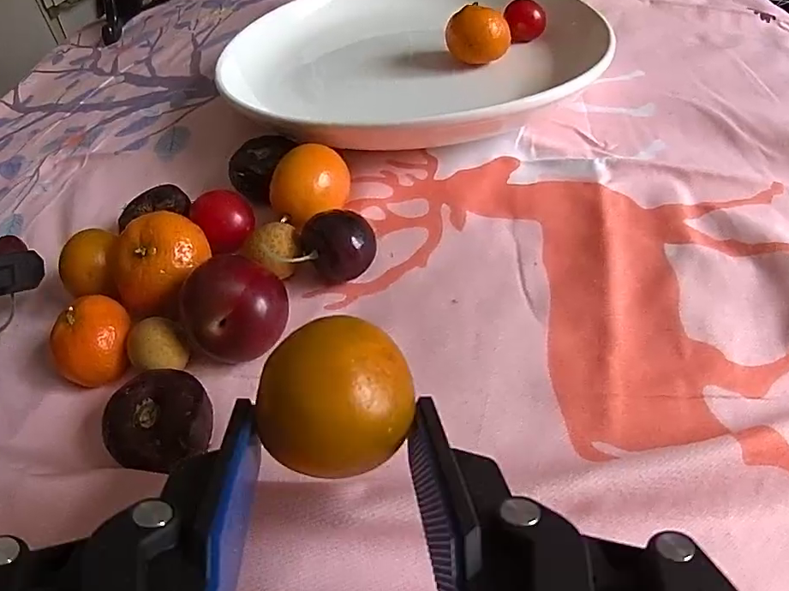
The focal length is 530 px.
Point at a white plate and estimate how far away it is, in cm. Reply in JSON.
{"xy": [345, 63], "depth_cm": 34.2}
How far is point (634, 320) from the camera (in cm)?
17.1
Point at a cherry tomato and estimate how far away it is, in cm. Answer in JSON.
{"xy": [526, 20], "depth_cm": 30.5}
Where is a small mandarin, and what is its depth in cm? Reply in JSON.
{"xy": [477, 33], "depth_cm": 28.2}
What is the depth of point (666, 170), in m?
0.22
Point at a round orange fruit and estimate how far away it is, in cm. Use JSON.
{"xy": [336, 395], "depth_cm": 10.5}
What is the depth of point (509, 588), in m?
0.07
